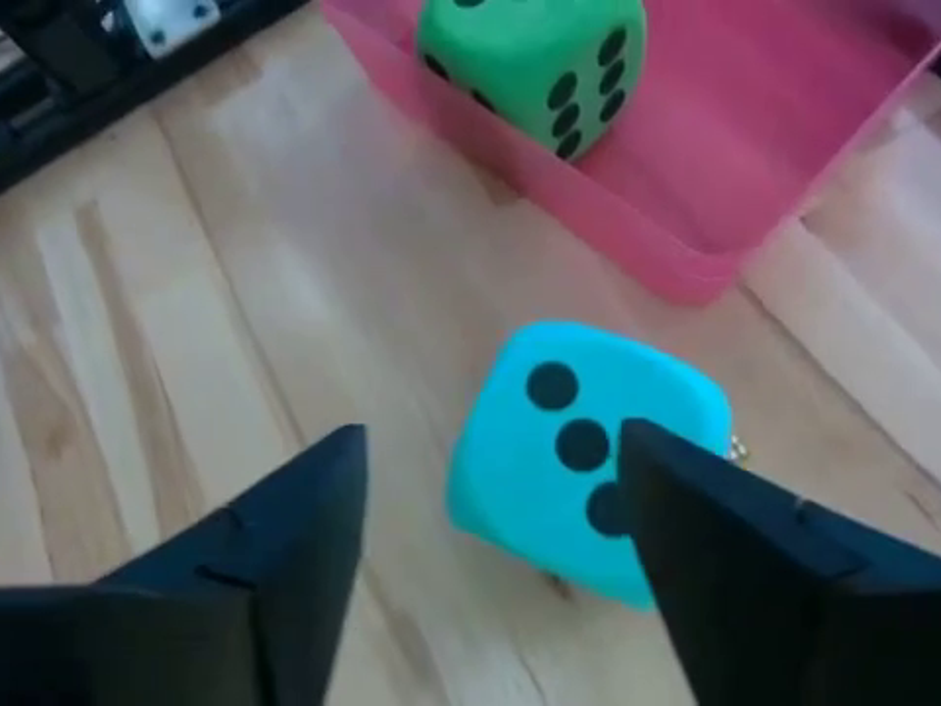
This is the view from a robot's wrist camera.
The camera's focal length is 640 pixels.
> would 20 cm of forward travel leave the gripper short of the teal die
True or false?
false
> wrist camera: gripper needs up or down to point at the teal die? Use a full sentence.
Per the wrist feed, pointing the jaws at the teal die needs a move down.
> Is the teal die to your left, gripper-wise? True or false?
false
